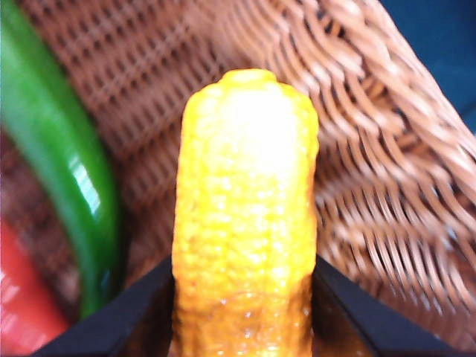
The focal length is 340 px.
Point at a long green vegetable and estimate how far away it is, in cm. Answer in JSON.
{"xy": [67, 172], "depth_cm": 11.4}
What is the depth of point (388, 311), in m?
0.08
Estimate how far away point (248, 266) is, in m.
0.08
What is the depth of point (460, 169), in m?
0.10
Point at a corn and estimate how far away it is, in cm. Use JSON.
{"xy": [245, 216], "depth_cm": 8.3}
